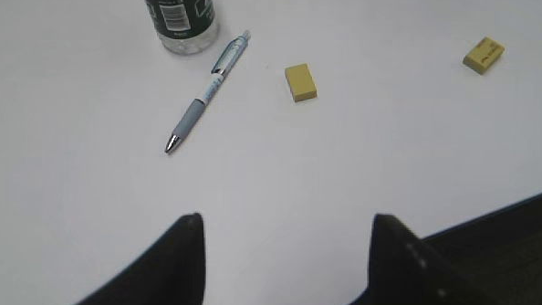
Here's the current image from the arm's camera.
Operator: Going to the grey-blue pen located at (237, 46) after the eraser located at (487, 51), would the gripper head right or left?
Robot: left
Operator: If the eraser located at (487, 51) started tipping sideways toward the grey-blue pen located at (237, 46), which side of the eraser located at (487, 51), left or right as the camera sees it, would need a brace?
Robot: left
